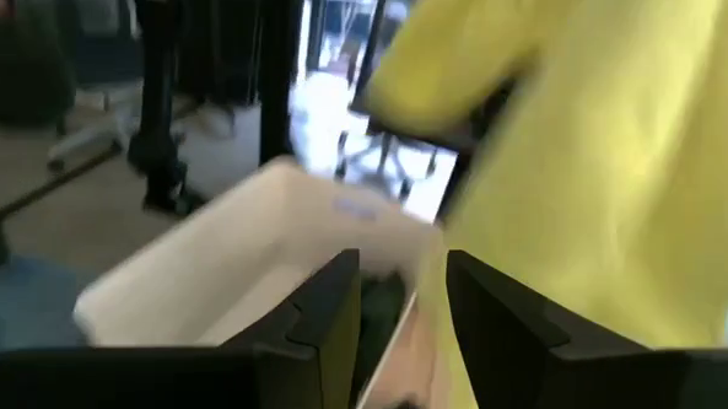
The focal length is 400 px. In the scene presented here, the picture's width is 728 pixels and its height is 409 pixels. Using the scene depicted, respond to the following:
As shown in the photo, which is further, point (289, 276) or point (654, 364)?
point (289, 276)

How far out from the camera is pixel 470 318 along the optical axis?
8.7 cm

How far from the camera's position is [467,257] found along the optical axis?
9.8cm

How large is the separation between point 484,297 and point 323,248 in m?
0.64

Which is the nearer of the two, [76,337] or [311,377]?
[311,377]

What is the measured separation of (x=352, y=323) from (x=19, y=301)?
74.7 cm

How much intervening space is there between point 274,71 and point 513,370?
0.58m

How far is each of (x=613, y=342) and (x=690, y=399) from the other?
0.03m

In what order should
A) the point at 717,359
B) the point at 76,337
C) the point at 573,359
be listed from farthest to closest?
1. the point at 76,337
2. the point at 573,359
3. the point at 717,359

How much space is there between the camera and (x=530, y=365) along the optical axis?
62mm

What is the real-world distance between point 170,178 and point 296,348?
78.1 centimetres

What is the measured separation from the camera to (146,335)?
48.1 cm

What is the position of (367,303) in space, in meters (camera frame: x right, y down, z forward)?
(0.005, 0.142, 0.569)

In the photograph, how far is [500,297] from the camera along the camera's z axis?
75mm

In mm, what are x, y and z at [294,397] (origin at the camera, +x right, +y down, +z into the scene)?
(-8, 21, 43)

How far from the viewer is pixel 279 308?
0.07m

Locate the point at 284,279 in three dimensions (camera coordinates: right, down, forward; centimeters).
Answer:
(-14.4, 13.5, 71.9)

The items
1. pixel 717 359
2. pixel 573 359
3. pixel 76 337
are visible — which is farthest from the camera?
pixel 76 337

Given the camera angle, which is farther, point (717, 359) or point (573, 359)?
point (573, 359)

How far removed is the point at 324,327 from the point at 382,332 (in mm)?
490

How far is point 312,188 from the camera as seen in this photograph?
648mm

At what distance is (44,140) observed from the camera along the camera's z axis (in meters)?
2.19

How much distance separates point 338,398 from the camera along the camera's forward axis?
72 mm
